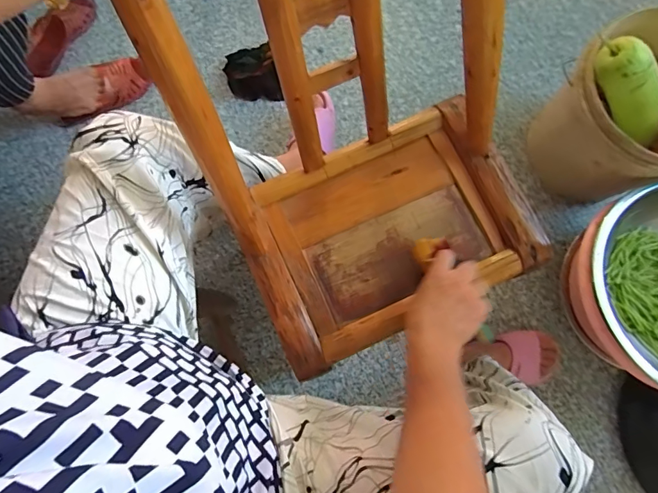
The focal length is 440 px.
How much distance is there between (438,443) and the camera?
0.342 metres

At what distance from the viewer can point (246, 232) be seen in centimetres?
52.6

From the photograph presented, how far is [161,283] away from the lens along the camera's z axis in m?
0.505

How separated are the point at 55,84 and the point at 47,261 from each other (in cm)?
57.9

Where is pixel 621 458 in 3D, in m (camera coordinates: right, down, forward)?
(0.529, 0.384, 0.793)

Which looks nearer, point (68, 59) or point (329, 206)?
point (329, 206)

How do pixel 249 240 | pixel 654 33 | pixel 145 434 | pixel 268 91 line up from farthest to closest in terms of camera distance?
pixel 268 91
pixel 654 33
pixel 249 240
pixel 145 434

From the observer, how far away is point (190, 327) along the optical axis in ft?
1.752

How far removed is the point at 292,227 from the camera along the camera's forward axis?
59.0cm

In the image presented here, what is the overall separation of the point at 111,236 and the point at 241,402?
234mm

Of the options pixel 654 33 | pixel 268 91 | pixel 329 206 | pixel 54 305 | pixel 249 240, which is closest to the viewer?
pixel 54 305

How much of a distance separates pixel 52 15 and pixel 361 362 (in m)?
0.982

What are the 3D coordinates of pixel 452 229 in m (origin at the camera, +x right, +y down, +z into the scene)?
(0.164, -0.023, 0.581)

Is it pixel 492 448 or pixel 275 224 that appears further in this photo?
pixel 275 224

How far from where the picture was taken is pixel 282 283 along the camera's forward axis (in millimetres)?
553

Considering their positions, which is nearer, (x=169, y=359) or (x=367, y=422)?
(x=169, y=359)

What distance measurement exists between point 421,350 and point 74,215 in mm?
401

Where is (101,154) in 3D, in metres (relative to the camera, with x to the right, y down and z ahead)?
(-0.257, -0.104, 0.495)

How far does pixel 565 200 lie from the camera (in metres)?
0.885

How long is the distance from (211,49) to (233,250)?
46.3 centimetres

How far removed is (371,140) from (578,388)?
638 mm

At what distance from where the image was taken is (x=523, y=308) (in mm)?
853

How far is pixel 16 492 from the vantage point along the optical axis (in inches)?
6.30
